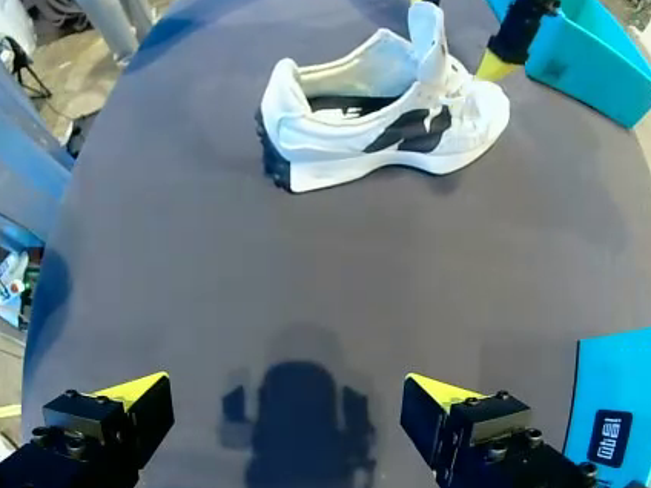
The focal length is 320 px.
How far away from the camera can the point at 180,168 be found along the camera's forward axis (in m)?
0.322

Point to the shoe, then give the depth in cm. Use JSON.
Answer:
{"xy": [383, 115], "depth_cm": 24.6}

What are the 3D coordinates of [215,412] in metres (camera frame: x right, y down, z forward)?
(-0.094, 0.149, 0.246)

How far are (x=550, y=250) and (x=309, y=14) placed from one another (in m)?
0.479

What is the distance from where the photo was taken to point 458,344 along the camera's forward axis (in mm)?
276

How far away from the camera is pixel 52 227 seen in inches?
11.52

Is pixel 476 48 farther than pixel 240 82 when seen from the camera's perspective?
Yes

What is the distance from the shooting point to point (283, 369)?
26.3cm

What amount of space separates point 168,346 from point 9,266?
910 millimetres

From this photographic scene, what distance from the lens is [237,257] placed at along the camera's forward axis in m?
0.293

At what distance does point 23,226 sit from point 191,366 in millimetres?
637

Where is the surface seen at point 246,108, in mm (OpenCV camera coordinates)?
(-90, -163, 351)

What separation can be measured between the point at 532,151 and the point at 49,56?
3.056m

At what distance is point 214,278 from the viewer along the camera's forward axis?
0.285m

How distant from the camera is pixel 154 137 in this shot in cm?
33.6

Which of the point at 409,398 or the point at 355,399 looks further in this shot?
the point at 355,399

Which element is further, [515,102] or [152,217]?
[515,102]

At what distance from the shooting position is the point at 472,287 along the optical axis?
29.4cm
